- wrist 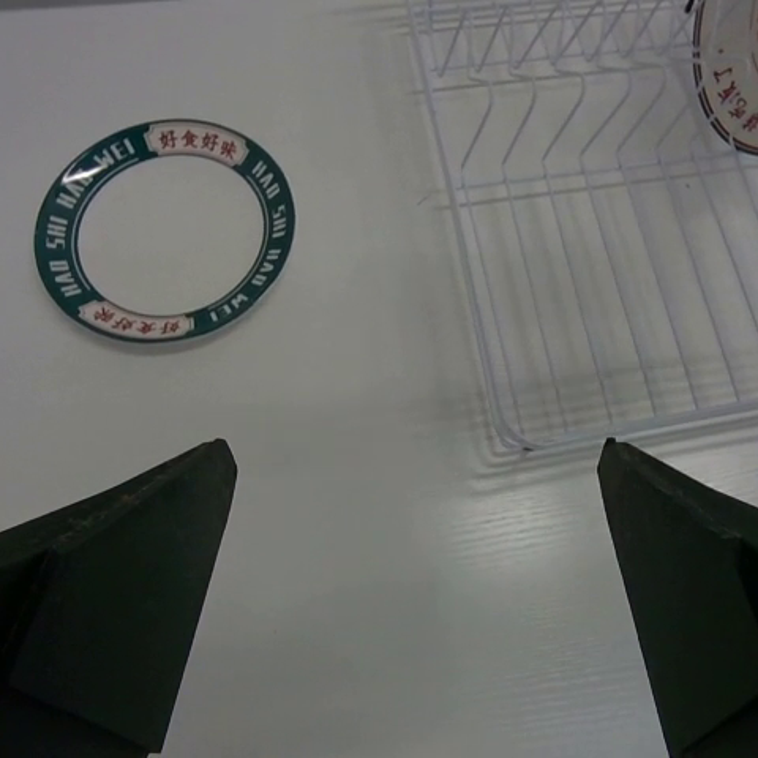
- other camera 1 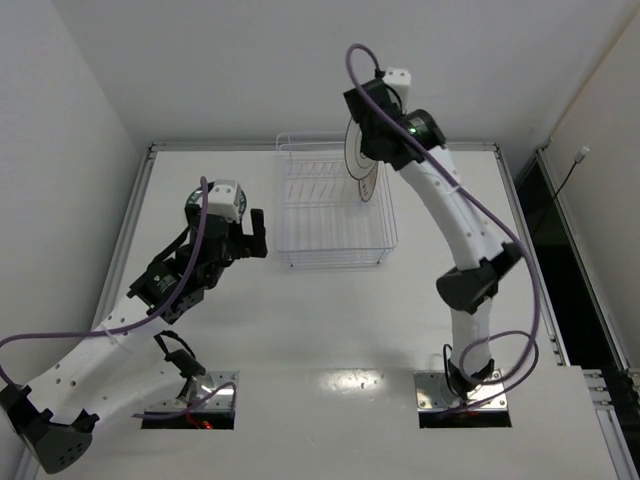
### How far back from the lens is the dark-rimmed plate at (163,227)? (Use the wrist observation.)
17.5 inches.

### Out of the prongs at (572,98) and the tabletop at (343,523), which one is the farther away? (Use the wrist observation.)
The prongs.

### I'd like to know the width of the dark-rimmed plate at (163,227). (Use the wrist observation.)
7.0 inches.

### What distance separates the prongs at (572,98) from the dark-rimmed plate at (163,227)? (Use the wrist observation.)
13.2 inches.

